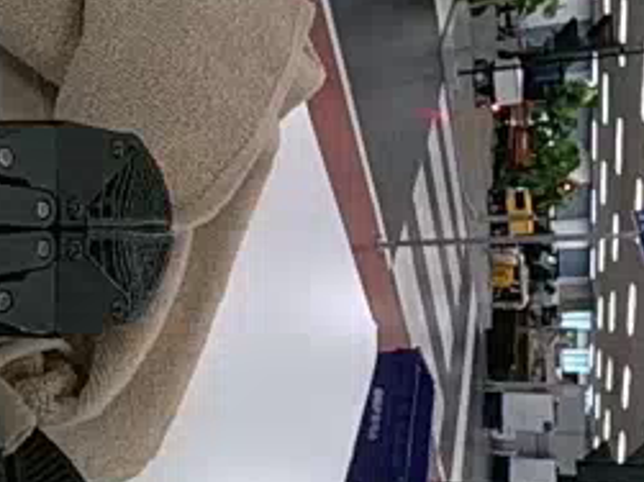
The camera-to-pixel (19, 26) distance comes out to 0.22 m.
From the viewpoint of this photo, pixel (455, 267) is 6.25 m away.
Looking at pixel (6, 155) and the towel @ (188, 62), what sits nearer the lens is pixel (6, 155).
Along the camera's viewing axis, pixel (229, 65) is 0.25 m out.
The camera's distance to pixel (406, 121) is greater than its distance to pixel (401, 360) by 2.31 m.
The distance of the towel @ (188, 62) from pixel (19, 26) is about 0.06 m.
